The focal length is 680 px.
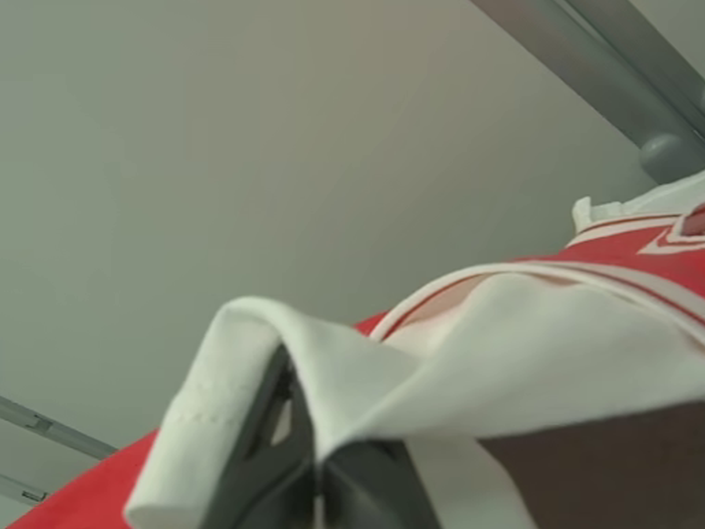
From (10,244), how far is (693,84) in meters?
0.699

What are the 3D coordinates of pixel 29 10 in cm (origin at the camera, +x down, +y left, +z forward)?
(-21.2, 26.8, 54.9)

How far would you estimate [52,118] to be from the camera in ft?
2.055

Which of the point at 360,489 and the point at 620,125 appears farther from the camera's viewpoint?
the point at 620,125

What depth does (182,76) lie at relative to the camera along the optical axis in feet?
1.925

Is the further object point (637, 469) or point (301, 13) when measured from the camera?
point (301, 13)

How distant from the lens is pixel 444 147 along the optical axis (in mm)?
623

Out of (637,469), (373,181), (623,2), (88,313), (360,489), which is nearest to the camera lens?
(360,489)

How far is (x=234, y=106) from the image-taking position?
606 millimetres

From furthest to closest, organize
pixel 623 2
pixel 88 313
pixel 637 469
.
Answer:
1. pixel 88 313
2. pixel 623 2
3. pixel 637 469

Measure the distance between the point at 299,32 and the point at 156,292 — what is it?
37.9cm

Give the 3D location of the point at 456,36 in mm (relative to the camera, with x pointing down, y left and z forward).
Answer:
(-178, -82, 548)

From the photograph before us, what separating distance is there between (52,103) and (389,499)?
637mm

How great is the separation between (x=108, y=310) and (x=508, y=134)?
20.40 inches

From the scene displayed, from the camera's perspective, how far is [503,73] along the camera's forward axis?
56.8cm

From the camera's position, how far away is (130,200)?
694mm

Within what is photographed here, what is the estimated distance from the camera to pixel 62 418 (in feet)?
3.344

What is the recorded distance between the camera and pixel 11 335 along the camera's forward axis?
0.870 metres

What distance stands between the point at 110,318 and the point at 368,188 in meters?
0.394

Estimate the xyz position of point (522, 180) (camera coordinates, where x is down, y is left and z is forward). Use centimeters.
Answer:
(-7.7, -15.7, 64.4)

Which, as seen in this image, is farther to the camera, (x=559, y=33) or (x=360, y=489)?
(x=559, y=33)

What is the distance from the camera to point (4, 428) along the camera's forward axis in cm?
103.1

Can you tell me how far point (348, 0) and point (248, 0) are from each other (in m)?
0.079
